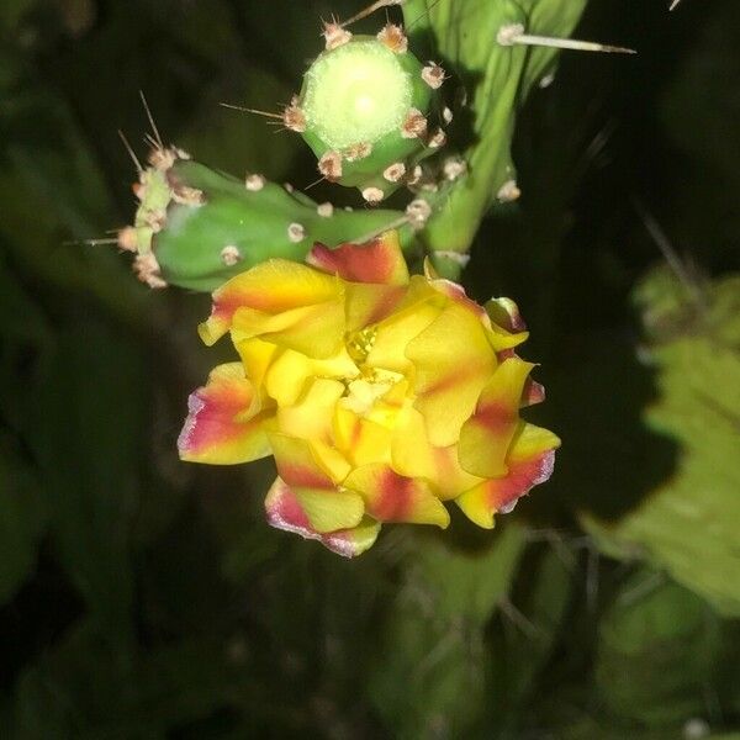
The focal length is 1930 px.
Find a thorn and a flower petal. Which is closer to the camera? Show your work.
Thorn: pixel (551, 42), depth ≈ 32.1 cm
Flower petal: pixel (268, 294), depth ≈ 29.1 cm
Depths: 29.1 < 32.1
Closer to the camera: flower petal
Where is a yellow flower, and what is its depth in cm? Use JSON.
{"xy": [370, 395], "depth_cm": 30.0}
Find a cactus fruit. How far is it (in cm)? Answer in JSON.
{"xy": [227, 223], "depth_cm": 31.8}
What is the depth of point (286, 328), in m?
0.287
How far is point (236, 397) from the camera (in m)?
0.297
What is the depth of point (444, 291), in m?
0.292
